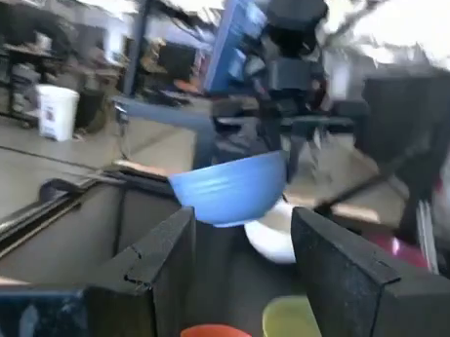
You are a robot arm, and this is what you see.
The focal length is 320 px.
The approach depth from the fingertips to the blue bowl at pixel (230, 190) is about 16.8 centimeters.
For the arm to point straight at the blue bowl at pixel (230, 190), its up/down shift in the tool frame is 6.6 centimeters down.
